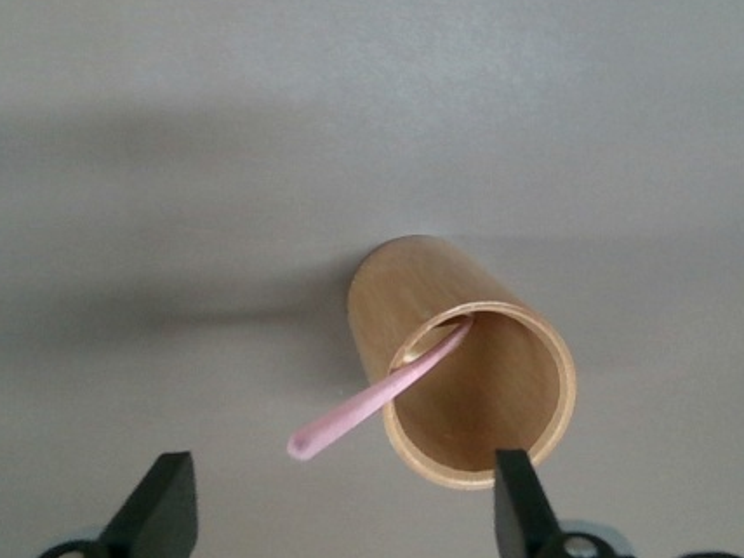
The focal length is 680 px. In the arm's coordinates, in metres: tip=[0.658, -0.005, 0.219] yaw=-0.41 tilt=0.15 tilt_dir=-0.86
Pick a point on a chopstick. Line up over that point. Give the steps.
Chopstick: at (376, 407)
Spot straight below the gripper: (312, 266)
Gap right in the picture ≈ 0.016 m
Gap up in the picture ≈ -0.013 m
Picture right, in the arm's axes = (cos(yaw), sin(yaw)) = (cos(-0.41), sin(-0.41)) = (0.917, -0.399)
Picture up, in the arm's axes = (-sin(yaw), cos(yaw)) = (0.399, 0.917)
Move = gap right × picture right + gap up × picture up = 0.016 × (0.917, -0.399) + (-0.013) × (0.399, 0.917) = (0.009, -0.018) m
Goal = tip + move = (0.658, -0.005) + (0.009, -0.018) = (0.667, -0.023) m
Length of the move = √(0.009² + (-0.018)²) = 0.02012 m
Lined up to begin with (within 0.02 m)? 0.02012 ≥ 0.02, so no
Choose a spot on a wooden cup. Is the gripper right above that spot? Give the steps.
Wooden cup: at (480, 374)
Spot straight below the gripper: (312, 266)
Gap right in the picture ≈ 0.083 m
Gap up in the picture ≈ -0.048 m
Picture right, in the arm's axes = (cos(yaw), sin(yaw)) = (cos(-0.41), sin(-0.41)) = (0.917, -0.399)
Picture up, in the arm's axes = (-sin(yaw), cos(yaw)) = (0.399, 0.917)
Move = gap right × picture right + gap up × picture up = 0.083 × (0.917, -0.399) + (-0.048) × (0.399, 0.917) = (0.057, -0.077) m
Goal = tip + move = (0.658, -0.005) + (0.057, -0.077) = (0.715, -0.082) m
Length of the move = √(0.057² + (-0.077)²) = 0.096 m
Lined up (within 0.02 m)? 0.096 ≥ 0.02, so no
